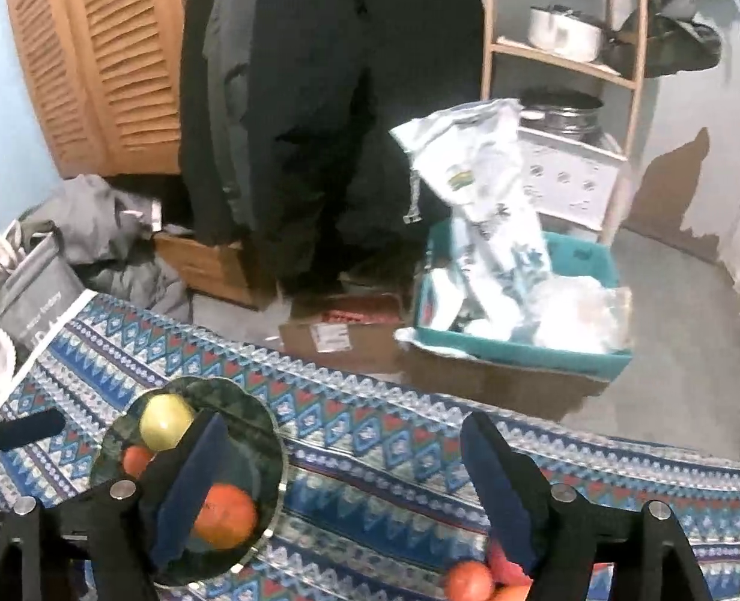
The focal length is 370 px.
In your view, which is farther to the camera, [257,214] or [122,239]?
[122,239]

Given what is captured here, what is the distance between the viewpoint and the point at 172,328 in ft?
1.550

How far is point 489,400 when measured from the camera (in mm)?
586

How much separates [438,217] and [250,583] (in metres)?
0.589

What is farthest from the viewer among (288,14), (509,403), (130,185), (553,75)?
(130,185)

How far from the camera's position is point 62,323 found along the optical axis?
1.572ft

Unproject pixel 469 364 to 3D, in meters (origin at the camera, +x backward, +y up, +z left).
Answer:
(-0.530, -0.092, -0.148)

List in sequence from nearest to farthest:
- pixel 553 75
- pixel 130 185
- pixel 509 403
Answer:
pixel 509 403 < pixel 553 75 < pixel 130 185

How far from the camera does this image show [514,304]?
548 millimetres

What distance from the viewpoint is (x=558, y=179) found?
1.975 feet

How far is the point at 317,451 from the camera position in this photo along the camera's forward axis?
36.5 cm

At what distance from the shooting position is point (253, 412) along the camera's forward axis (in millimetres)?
362

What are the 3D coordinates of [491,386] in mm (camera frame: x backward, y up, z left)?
(-556, -135, -195)

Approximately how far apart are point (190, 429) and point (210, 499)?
0.253m

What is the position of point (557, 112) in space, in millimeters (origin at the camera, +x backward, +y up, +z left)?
(-618, 386, -389)

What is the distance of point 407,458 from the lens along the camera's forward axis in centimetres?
35.3

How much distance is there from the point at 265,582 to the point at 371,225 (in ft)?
1.802

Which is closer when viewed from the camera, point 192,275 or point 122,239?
point 122,239

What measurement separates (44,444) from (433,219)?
722 millimetres

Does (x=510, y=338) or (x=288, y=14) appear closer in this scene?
(x=288, y=14)

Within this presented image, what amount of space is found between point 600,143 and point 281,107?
0.616 metres

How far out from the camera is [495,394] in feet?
1.872

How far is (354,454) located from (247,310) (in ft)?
2.470
